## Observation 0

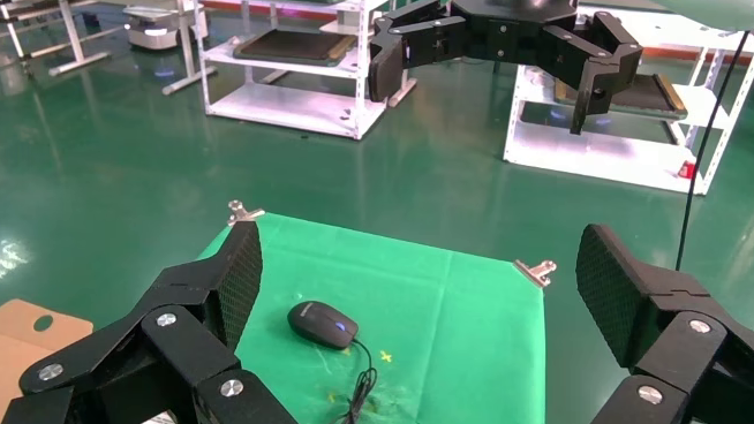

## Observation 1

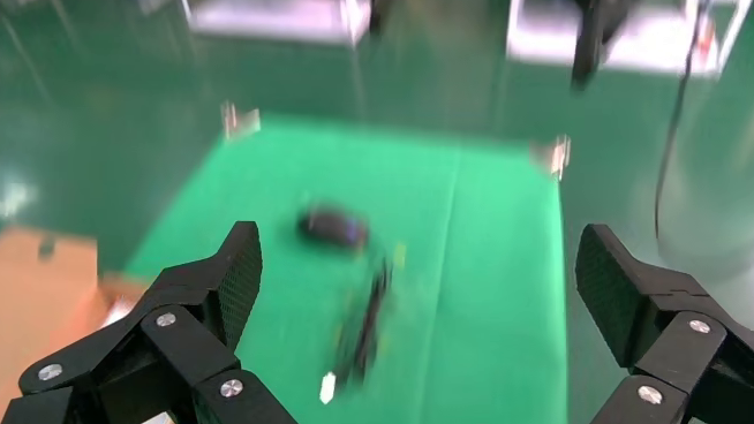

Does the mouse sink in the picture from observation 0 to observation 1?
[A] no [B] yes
A
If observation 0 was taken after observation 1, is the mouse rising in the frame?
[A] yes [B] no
B
